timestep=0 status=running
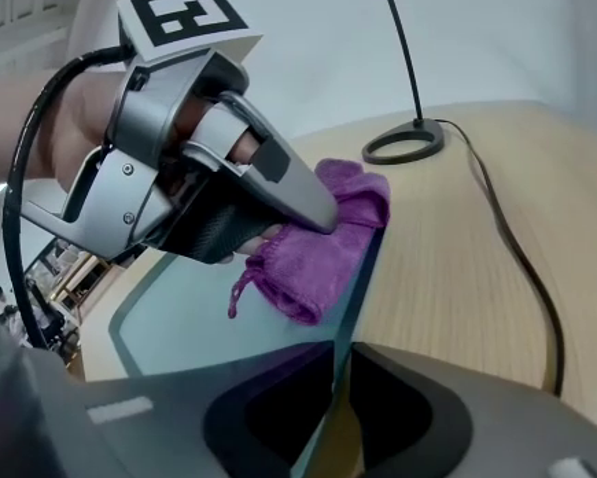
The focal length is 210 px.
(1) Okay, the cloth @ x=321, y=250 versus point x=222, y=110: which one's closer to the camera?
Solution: point x=222, y=110
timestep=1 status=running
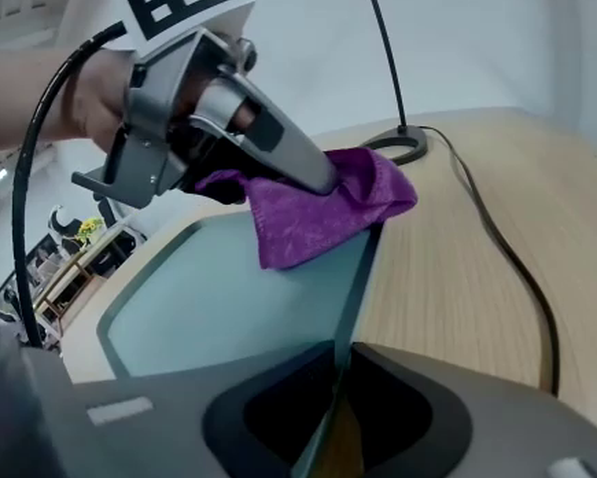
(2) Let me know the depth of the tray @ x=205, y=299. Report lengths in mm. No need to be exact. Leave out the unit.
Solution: 200
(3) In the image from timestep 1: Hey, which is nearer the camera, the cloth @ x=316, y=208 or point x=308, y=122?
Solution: cloth @ x=316, y=208
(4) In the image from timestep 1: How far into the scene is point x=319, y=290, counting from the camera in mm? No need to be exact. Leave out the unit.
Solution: 151
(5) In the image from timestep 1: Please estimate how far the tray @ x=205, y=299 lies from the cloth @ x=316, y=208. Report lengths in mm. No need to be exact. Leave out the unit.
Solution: 142
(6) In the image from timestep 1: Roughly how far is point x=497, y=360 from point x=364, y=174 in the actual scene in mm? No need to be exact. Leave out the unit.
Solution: 144
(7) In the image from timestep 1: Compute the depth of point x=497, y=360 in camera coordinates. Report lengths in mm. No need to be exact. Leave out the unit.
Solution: 63
